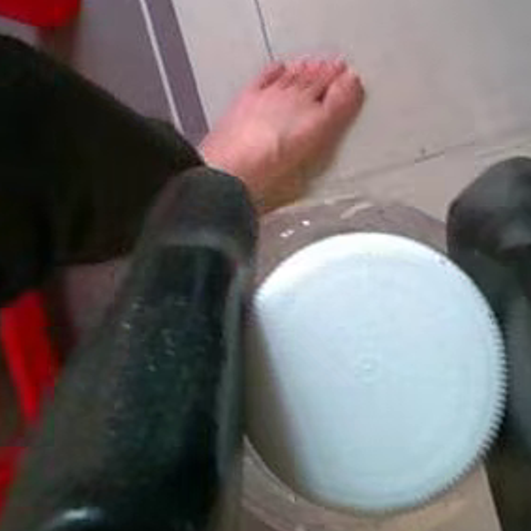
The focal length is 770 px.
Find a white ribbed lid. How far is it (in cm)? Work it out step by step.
Pixel: (376, 372)
Edge pixels: (376, 233), (376, 513)
Span in pixels = 513 - 233 = 280 px
Real span ~ 2.7 cm
Depth = focal length * real span / span in pixels = 770 * 2.7 / 280 = 7.4 cm
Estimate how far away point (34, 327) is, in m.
0.66
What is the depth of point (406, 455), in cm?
7.3
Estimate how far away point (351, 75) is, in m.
0.67
